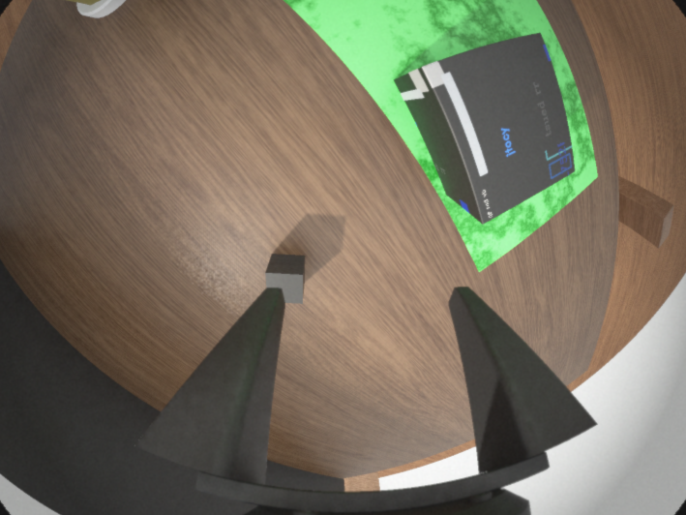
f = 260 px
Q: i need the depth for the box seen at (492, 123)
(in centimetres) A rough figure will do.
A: 14 centimetres
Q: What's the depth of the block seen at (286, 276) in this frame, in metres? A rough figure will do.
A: 0.23 metres
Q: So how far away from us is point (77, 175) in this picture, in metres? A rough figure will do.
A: 0.18 metres
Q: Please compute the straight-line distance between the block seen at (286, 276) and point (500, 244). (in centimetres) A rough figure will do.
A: 24 centimetres
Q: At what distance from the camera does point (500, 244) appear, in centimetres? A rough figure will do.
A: 27 centimetres
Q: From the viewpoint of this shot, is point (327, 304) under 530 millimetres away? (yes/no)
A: yes
